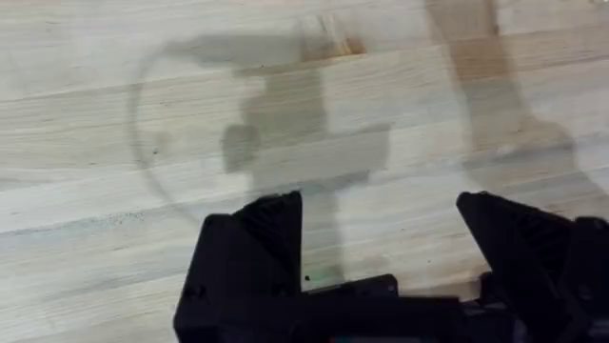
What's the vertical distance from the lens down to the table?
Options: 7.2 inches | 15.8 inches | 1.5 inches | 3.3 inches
15.8 inches

